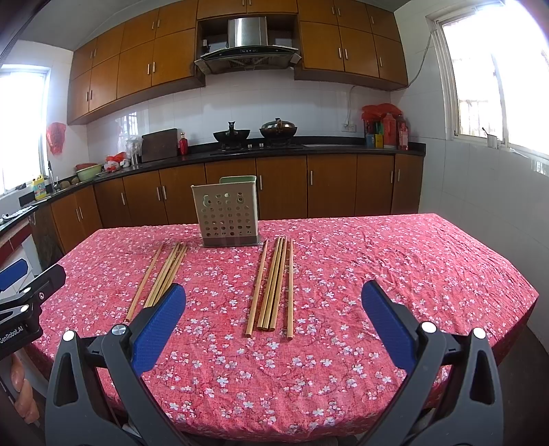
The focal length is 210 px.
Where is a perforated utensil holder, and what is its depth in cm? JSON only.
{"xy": [225, 206], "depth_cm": 42.7}
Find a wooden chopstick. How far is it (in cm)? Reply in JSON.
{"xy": [261, 263], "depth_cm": 38.8}
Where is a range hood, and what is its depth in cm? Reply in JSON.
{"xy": [248, 51], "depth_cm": 126.8}
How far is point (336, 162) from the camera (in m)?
1.55
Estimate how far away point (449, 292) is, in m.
0.26
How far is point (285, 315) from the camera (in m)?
0.27
